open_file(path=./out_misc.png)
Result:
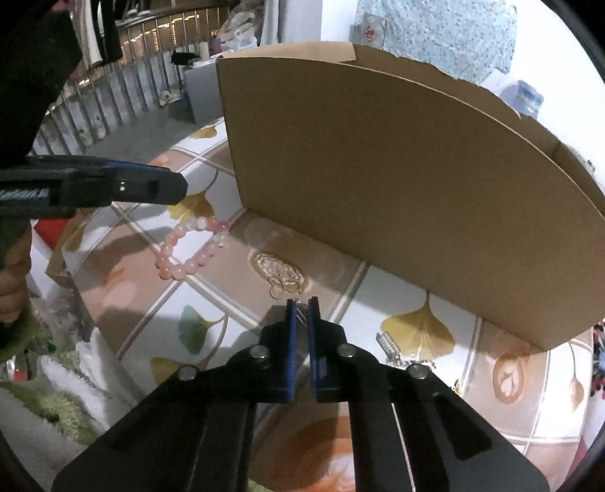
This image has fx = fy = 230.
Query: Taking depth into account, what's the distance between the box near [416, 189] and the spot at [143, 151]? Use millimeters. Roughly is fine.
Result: 1637 millimetres
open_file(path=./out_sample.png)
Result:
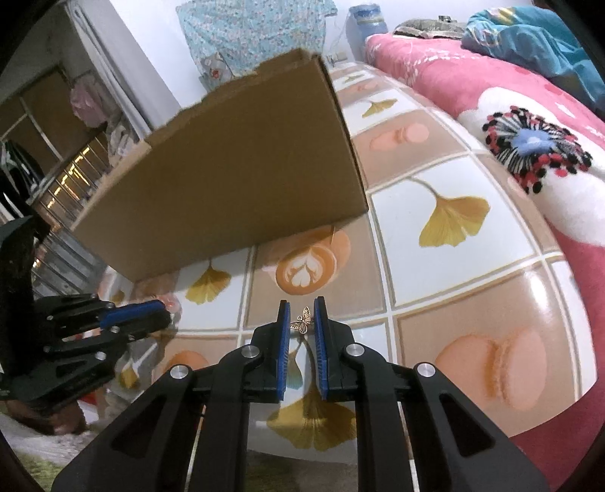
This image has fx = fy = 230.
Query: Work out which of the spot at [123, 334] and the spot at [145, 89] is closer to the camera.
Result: the spot at [123, 334]
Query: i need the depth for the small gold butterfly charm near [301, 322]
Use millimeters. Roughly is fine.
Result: 130 millimetres
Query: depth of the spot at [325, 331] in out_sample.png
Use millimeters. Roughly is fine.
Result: 91 millimetres
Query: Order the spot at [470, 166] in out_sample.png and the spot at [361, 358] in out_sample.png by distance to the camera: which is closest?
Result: the spot at [361, 358] in out_sample.png
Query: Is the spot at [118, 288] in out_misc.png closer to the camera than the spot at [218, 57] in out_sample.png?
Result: yes
